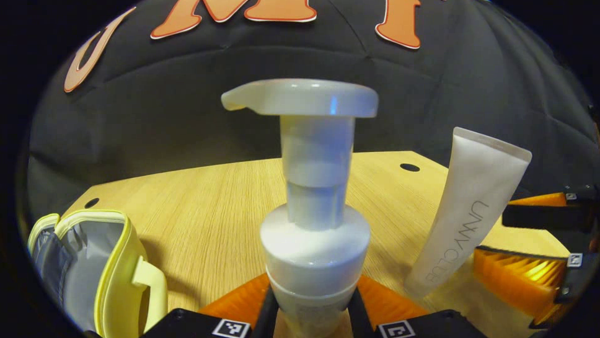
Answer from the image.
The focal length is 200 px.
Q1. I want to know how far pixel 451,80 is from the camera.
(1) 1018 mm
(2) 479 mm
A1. 2

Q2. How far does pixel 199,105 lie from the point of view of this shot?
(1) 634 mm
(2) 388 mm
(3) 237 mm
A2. 2

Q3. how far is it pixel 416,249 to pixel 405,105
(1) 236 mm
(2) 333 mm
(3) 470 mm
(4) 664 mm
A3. 3

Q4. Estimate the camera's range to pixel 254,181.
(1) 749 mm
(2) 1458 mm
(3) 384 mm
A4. 3

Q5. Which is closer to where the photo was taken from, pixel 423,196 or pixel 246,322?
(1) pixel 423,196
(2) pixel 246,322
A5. 2

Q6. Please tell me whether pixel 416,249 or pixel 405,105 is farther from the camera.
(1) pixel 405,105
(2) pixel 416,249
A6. 1

